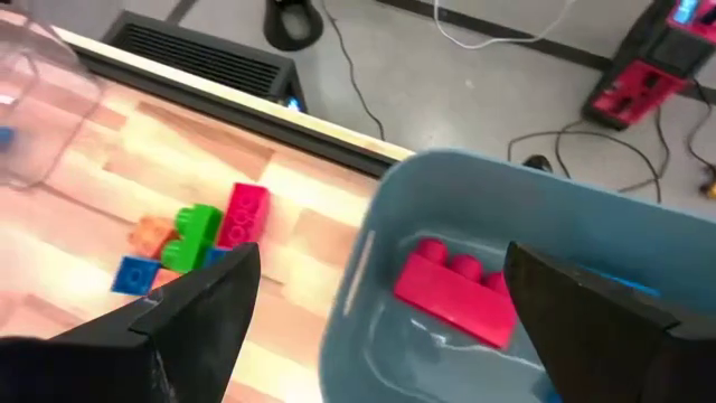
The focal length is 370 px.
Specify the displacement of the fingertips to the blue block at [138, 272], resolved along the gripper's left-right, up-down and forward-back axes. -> Left by 20.5 cm, down by 11.9 cm, forward by 18.1 cm
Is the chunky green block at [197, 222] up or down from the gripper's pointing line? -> Down
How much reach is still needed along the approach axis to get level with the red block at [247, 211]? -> Roughly 21.6 cm
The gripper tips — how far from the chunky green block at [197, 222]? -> Roughly 26.2 cm
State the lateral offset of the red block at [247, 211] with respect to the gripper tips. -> Left by 11.2 cm
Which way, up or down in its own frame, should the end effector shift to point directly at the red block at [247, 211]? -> Down
